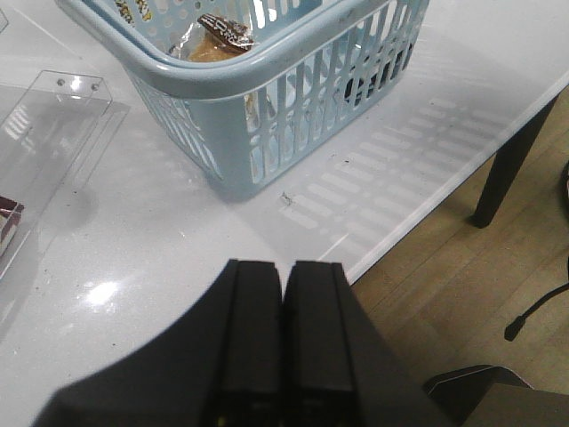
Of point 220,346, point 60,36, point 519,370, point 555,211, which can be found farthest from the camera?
point 555,211

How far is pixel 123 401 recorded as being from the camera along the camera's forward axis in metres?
0.060

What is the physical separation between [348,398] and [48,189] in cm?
45.7

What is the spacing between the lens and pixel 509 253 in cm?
115.6

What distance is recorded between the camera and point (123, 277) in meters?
0.390

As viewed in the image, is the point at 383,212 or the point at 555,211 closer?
the point at 383,212

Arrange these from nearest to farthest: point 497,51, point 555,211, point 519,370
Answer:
point 497,51 < point 519,370 < point 555,211

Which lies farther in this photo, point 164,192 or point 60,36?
point 60,36

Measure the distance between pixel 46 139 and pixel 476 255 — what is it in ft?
3.428

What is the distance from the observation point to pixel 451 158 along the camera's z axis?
44.3cm

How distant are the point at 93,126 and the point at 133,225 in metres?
0.147

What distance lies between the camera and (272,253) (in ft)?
1.300

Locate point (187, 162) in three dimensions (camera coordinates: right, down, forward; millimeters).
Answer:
(-103, -33, 460)

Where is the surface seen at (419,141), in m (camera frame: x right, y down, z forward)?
(0.140, -0.054, 0.457)

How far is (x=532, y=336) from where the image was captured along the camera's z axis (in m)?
1.041

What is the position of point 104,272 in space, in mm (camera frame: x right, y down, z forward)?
(-163, 71, 395)

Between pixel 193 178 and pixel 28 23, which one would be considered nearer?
pixel 193 178

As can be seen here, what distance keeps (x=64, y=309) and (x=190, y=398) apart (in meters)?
0.368

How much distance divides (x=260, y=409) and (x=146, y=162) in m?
0.424

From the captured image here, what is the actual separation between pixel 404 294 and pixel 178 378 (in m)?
1.116

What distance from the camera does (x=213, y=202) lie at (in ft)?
1.411

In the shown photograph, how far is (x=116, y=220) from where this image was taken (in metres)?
0.425

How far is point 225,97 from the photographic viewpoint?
10.58 inches
